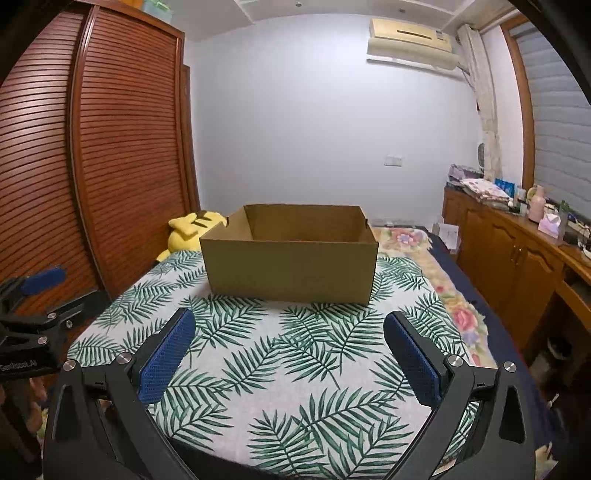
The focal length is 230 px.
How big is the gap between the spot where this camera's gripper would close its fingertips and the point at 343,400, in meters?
0.187

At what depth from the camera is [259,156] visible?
205.0 cm

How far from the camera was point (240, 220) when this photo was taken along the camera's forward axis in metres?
0.561

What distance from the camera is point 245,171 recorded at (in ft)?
6.994

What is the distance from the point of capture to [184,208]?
4.095ft

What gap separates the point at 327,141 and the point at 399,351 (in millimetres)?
2074

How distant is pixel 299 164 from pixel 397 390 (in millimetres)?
2032

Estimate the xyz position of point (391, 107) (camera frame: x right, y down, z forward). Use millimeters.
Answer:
(925, -1253, 1642)

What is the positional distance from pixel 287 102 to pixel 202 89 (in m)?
0.922

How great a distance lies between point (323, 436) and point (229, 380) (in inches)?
5.51

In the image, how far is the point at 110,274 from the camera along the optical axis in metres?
0.703

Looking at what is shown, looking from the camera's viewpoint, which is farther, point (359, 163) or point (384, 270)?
point (359, 163)

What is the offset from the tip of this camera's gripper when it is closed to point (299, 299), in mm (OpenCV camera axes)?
(16, 63, 277)

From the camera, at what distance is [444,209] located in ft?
6.190

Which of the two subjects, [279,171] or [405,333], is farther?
[279,171]

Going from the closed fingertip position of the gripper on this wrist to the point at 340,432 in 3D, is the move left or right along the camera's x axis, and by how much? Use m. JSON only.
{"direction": "right", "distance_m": 0.054}

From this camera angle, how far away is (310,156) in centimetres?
197.5

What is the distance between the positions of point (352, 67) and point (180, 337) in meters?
2.288

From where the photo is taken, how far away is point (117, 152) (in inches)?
27.19

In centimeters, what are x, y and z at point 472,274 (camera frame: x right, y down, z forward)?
(145.0, 23.8, 136.5)

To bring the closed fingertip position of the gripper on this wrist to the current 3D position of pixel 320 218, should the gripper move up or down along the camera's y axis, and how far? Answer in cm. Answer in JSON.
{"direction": "up", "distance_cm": 10.4}

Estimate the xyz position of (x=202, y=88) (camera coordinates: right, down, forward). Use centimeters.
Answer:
(-89.9, -161.4, 180.4)

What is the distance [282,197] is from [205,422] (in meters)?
2.107

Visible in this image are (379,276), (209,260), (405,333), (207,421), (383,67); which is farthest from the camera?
(383,67)

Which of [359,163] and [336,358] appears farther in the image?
[359,163]

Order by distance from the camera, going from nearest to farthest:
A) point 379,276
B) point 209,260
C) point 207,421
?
point 207,421 < point 209,260 < point 379,276

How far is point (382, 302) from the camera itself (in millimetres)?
390
